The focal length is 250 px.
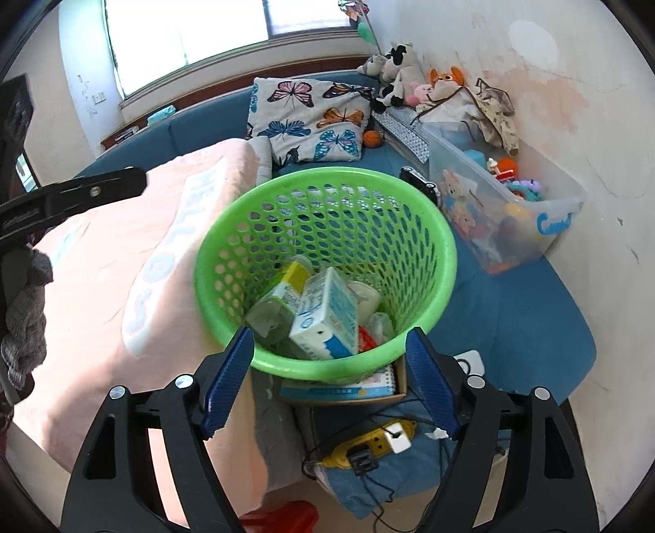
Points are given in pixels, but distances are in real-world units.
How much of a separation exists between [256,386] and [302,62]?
5.444 feet

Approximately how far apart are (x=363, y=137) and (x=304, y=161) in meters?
0.306

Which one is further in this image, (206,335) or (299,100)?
(299,100)

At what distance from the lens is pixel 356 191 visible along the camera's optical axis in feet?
1.100

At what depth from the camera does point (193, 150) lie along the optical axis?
1129mm

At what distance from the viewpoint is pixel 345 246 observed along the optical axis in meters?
0.410

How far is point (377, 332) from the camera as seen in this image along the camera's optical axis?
32.1 cm

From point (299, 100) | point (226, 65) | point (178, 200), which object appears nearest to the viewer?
point (178, 200)

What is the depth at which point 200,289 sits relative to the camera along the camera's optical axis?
0.706 ft

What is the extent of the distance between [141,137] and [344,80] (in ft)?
3.836

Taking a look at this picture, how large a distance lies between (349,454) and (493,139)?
0.885m

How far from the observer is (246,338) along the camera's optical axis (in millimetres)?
102

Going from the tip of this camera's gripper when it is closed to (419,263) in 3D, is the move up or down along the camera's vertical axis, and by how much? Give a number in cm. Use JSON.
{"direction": "up", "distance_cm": 3.8}

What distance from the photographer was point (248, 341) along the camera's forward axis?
0.342 ft

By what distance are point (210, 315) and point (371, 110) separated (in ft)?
4.026

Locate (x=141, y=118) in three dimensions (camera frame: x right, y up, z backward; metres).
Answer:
(-1.263, 0.976, -1.115)

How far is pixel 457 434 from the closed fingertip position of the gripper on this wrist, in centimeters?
8.3

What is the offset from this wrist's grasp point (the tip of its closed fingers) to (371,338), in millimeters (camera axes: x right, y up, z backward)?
(52, -56, -179)

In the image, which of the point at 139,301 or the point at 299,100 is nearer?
the point at 139,301

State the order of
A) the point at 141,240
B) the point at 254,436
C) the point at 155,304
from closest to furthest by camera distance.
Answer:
the point at 254,436, the point at 155,304, the point at 141,240

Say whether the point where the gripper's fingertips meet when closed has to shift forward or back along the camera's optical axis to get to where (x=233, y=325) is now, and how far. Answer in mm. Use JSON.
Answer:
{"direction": "forward", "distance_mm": 74}

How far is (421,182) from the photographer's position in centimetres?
71.1

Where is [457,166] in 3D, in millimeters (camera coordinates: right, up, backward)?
(317, 245, -538)

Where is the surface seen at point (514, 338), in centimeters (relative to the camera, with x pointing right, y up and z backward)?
(40.4, -16.2, -42.7)

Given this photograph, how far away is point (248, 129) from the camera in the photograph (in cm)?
107.8

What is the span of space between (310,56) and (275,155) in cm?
113.5

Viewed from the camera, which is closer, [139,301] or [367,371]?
[367,371]
